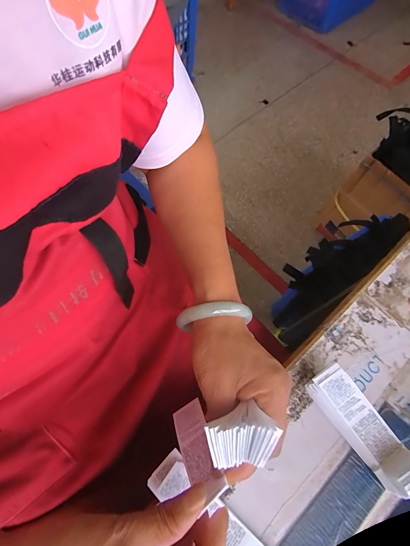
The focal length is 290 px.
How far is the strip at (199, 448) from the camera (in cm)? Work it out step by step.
Opposite edges: (183, 406), (206, 481)
Actual size ≈ 6.6 cm
Size in pixels = √((206 − 183)² + (481 − 406)²) = 78 px
Depth = focal length × actual size ÷ size in pixels = 290 × 6.6 ÷ 78 = 24.5 cm
